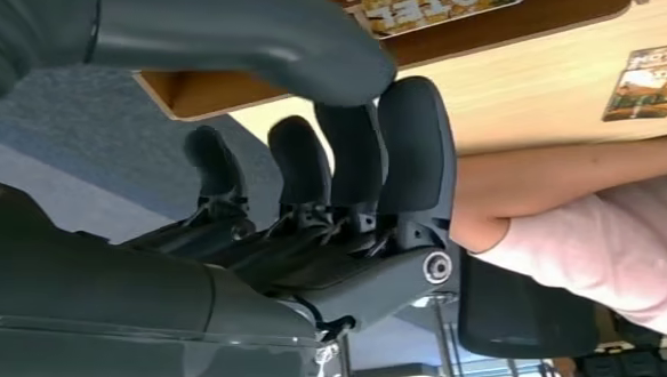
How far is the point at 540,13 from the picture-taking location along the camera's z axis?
20.1 centimetres

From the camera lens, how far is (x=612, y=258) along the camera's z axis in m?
0.519

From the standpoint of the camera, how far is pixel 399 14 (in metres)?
0.194

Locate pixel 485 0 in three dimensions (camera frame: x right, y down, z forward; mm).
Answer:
(59, -73, 185)

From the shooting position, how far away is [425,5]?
0.191 m

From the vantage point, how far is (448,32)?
0.209m

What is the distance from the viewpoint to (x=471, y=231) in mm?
477

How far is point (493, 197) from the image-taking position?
1.546 feet

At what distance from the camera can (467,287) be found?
71.2 centimetres

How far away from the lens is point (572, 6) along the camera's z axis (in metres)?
0.199
